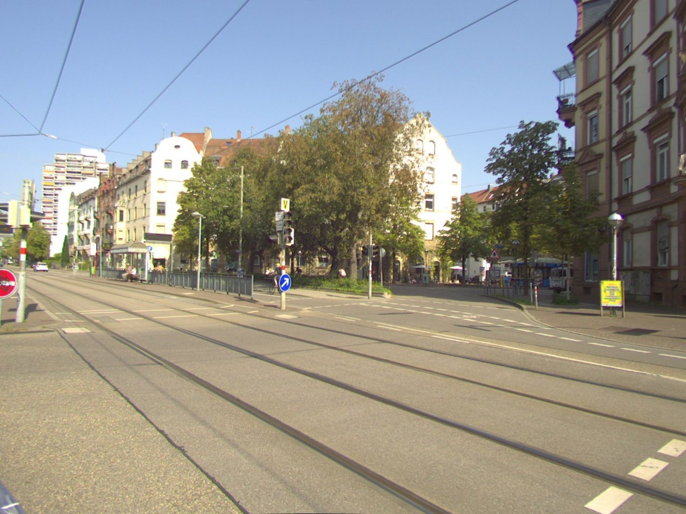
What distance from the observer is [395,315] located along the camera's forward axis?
13.8 metres

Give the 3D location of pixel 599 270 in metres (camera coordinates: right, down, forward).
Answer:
(15.30, 0.77, 26.79)

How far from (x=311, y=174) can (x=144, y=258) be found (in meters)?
13.4

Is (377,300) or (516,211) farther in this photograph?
(516,211)

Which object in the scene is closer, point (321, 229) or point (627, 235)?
point (627, 235)

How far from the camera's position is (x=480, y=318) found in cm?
1412

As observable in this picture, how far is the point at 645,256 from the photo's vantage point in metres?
21.6

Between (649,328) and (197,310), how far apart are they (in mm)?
13410

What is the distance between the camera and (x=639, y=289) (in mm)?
20866

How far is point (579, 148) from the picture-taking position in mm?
27772

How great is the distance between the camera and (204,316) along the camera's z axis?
12.2 metres

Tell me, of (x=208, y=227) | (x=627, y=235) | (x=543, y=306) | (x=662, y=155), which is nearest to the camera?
(x=543, y=306)

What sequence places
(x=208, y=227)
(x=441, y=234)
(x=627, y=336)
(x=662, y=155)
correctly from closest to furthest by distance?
(x=627, y=336), (x=662, y=155), (x=208, y=227), (x=441, y=234)

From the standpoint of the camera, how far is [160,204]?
62.1m

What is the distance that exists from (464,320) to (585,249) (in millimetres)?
10809

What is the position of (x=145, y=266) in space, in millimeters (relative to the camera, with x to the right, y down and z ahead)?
(-13904, 624, 29209)

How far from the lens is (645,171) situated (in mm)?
21695

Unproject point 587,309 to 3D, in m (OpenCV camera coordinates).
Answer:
(9.51, 2.02, 17.45)

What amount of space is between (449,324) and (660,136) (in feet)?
52.7

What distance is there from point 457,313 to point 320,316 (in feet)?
17.8

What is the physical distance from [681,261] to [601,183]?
27.2 feet

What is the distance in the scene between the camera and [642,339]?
10662 millimetres

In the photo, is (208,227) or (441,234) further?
(441,234)
